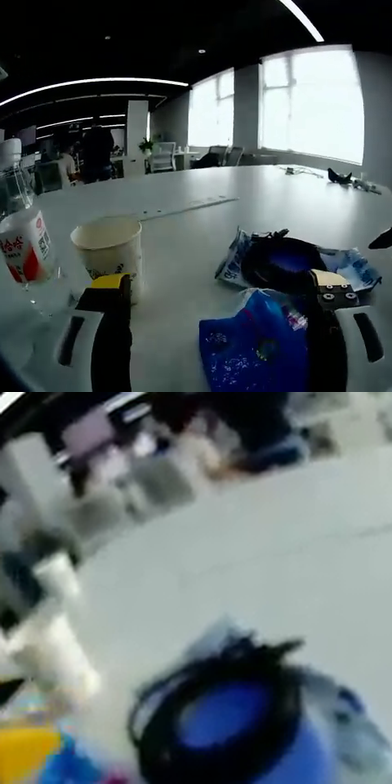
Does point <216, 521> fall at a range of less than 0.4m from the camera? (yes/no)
no
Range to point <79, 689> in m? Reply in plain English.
0.348m or so.
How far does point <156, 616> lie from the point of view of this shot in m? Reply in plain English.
0.448m.
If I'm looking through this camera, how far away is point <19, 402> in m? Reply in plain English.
Close to 4.590m.
